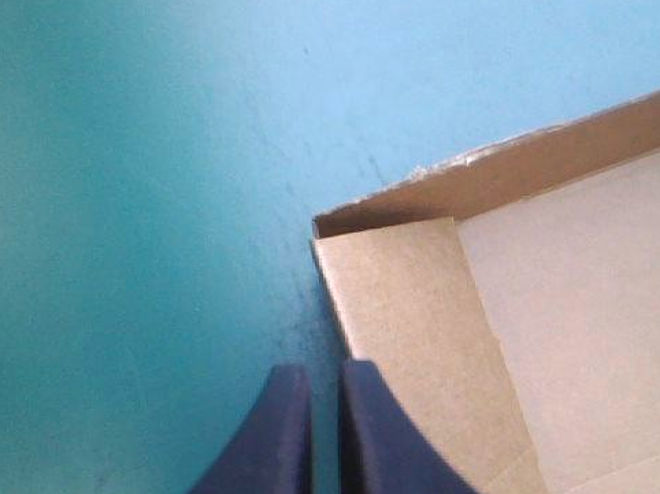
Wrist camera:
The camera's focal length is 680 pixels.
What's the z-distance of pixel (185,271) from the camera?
around 349 mm

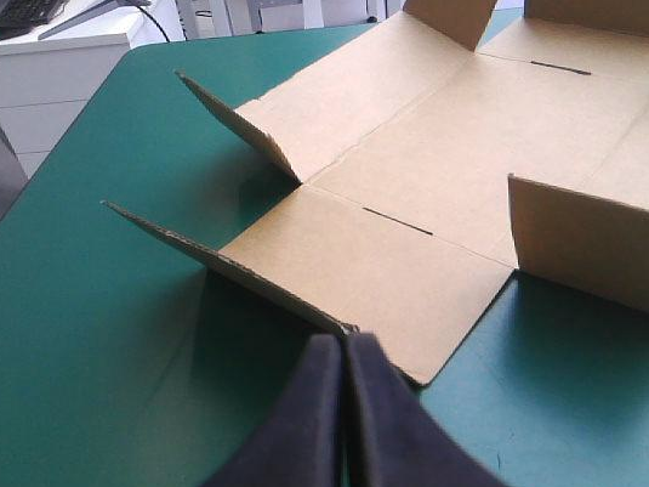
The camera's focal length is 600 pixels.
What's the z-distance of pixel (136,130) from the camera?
around 549 mm

